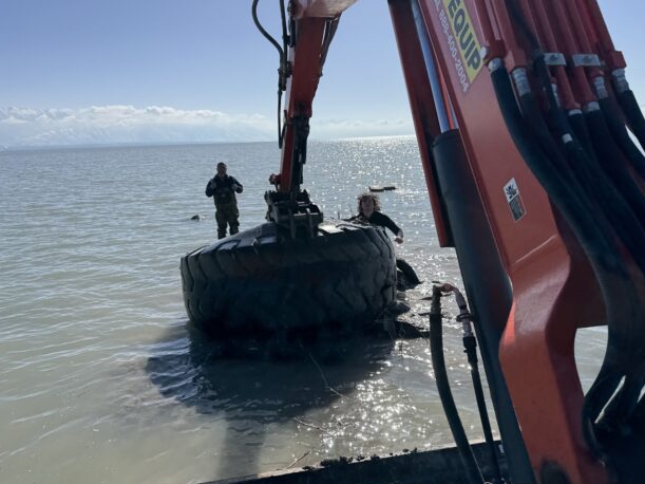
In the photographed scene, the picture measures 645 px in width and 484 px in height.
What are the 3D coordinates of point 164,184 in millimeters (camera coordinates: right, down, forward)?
(-8113, -2944, 28899)

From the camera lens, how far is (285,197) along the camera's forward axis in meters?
6.04

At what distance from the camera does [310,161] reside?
56215 mm

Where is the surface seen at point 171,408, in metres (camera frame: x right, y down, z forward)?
(-1.22, 1.35, 4.55)

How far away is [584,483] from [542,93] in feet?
3.45

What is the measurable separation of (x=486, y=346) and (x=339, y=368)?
3.17 meters

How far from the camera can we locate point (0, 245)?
12324mm

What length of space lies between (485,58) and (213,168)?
46.5m

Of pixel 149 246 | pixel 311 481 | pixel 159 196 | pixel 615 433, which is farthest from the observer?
pixel 159 196

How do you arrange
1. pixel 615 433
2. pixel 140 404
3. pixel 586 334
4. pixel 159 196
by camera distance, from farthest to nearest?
1. pixel 159 196
2. pixel 586 334
3. pixel 140 404
4. pixel 615 433

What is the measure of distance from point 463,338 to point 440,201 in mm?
587

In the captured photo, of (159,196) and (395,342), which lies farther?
(159,196)

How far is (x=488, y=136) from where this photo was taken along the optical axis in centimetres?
180

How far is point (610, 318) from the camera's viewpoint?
4.61 ft

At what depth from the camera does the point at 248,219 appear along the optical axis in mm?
15386

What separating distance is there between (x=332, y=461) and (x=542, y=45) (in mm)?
2544

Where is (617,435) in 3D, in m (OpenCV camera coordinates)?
(0.78, 0.51, 1.51)

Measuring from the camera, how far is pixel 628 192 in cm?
154

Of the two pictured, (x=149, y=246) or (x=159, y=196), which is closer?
(x=149, y=246)

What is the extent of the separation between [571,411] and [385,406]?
9.87ft

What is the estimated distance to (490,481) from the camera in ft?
10.6

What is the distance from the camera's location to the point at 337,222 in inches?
229

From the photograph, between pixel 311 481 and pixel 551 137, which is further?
pixel 311 481
